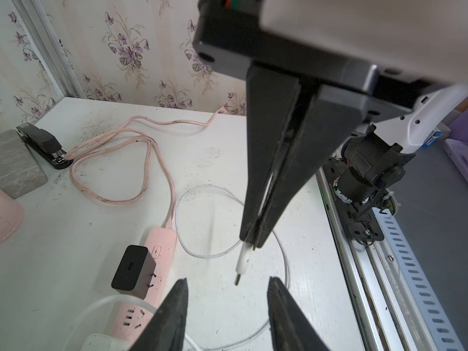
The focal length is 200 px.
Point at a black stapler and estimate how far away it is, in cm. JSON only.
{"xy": [43, 146], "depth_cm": 38.1}
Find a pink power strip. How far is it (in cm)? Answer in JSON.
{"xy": [162, 251], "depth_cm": 30.1}
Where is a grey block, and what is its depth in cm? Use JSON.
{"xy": [10, 163], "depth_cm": 37.0}
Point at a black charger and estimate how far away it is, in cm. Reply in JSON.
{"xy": [134, 270], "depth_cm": 23.5}
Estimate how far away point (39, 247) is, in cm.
31.5
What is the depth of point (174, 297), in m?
0.078
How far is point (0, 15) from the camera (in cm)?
44.3
